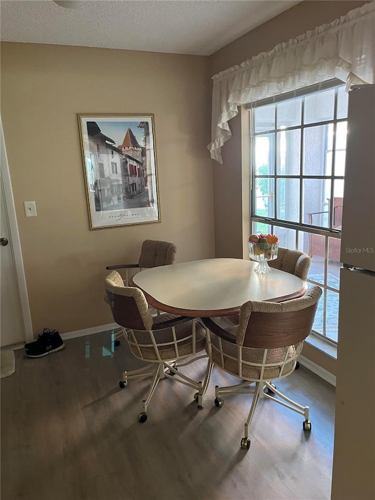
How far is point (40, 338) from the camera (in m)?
3.210
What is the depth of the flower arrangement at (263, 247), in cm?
244.9
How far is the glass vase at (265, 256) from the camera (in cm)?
248.8
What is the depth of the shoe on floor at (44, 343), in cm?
318.9
